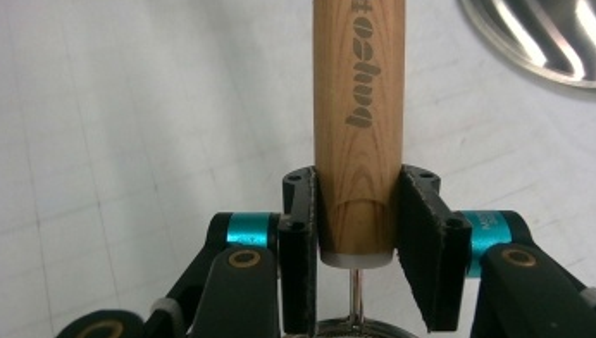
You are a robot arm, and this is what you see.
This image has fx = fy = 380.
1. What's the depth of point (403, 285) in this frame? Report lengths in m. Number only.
0.154
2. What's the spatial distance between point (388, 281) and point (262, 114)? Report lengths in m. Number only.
0.097
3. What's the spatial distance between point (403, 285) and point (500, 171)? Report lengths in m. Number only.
0.077
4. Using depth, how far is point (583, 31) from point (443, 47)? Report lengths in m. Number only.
0.086
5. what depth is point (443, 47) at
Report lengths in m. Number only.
0.211
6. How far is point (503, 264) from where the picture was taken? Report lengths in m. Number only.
0.062
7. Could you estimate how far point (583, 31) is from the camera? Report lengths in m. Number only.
0.213
